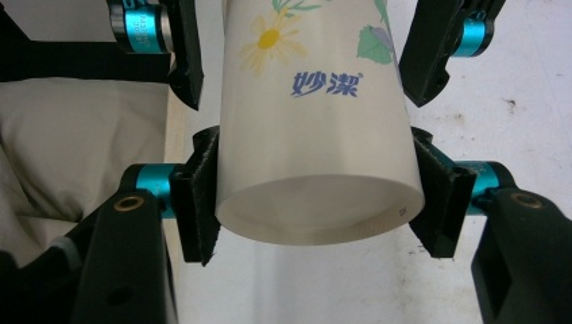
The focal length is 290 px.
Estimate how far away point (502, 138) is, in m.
0.229
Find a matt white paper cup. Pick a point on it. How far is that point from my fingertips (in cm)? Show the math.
Where the fingertips would meet: at (308, 184), depth ≈ 11.2 cm
Matt white paper cup: at (320, 184), depth ≈ 6.8 cm
Ahead = object depth − fingertip depth = 6.8 − 11.2 = -4.4 cm
Right of the fingertips ≈ -0.1 cm
Down from the fingertips ≈ -0.3 cm
Distance = √(ahead² + right² + down²) = √((-4.4)² + (-0.1)² + (-0.3)²) = 4.4 cm
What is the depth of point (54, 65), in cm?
42.1
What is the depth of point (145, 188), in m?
0.080
